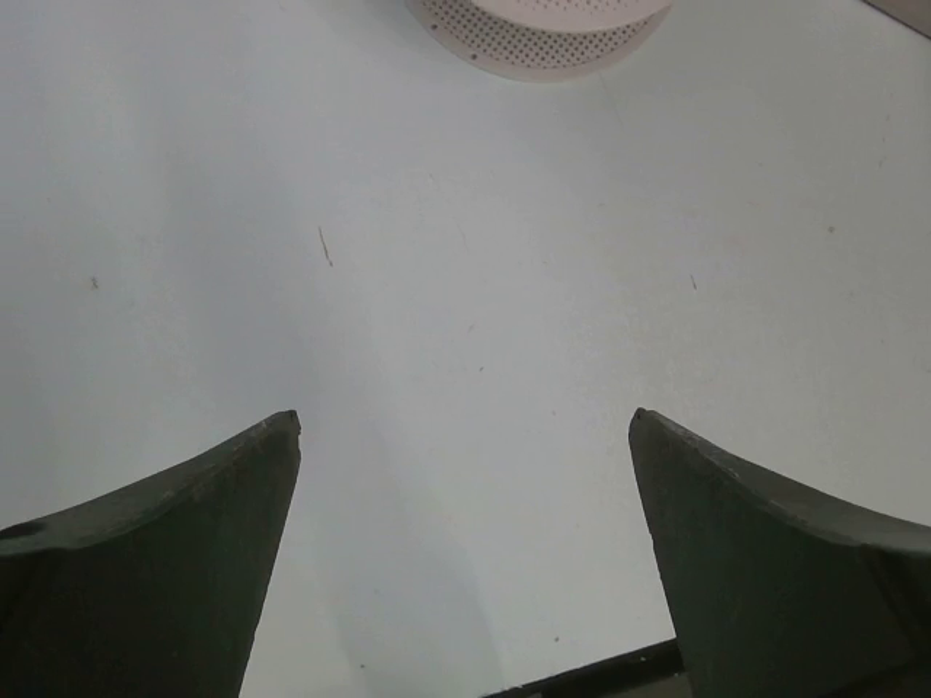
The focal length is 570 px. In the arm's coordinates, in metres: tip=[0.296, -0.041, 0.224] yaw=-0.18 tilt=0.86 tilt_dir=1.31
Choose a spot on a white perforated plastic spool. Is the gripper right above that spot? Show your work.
White perforated plastic spool: at (509, 50)
Spot straight below the gripper: (439, 372)
Offset right in the image ≈ 0.042 m
Offset up in the image ≈ 0.190 m
Image right, in the arm's axes = (cos(yaw), sin(yaw)) = (cos(-0.18), sin(-0.18)) = (0.984, -0.179)
Image up, in the arm's axes = (-sin(yaw), cos(yaw)) = (0.179, 0.984)
Move = offset right × image right + offset up × image up = 0.042 × (0.984, -0.179) + 0.190 × (0.179, 0.984) = (0.075, 0.179) m
Target = tip + move = (0.296, -0.041) + (0.075, 0.179) = (0.371, 0.138) m
Length of the move = √(0.075² + 0.179²) = 0.194 m
Lined up (within 0.02 m)? 0.194 ≥ 0.02, so no
